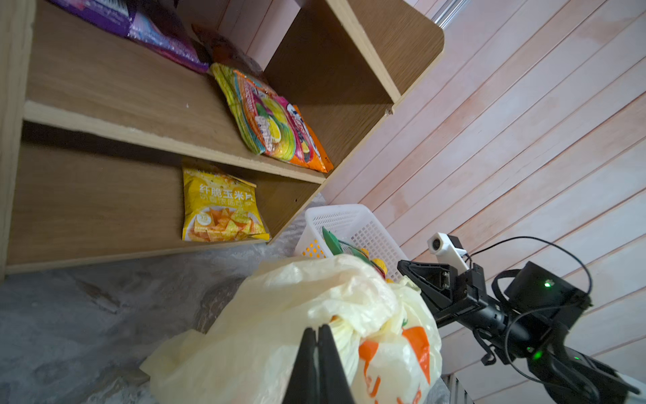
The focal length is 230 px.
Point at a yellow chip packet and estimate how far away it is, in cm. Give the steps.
Position in the image: (220, 208)
Opposite edges: (184, 203), (256, 203)
Span in pixels = 256 − 184 = 72 px
Physical span ≈ 10.9 cm
Depth = focal length × physical span / span in pixels = 230 × 10.9 / 72 = 34.8 cm
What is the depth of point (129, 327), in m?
0.226
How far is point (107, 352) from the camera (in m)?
0.205
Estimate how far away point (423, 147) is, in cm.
68.6
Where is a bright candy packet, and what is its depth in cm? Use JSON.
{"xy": [277, 133], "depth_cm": 26.1}
